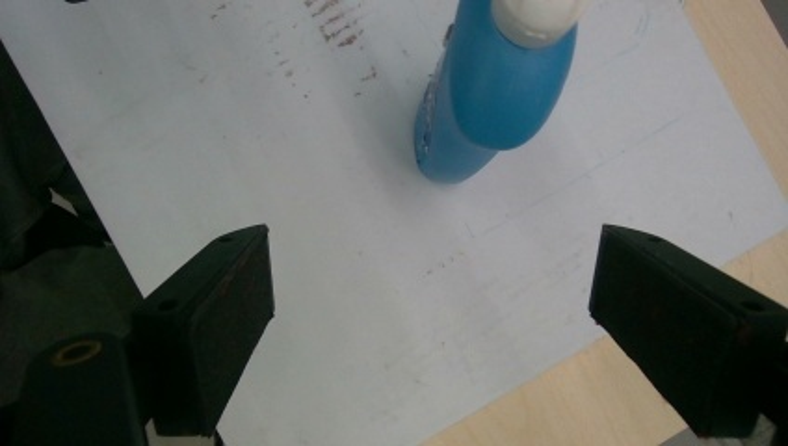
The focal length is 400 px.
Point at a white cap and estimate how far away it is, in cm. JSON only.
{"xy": [534, 23], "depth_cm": 14.2}
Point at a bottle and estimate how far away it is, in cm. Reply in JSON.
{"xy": [497, 84], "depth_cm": 16.6}
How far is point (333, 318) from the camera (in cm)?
31.8
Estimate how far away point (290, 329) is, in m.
0.32
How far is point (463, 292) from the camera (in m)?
0.32
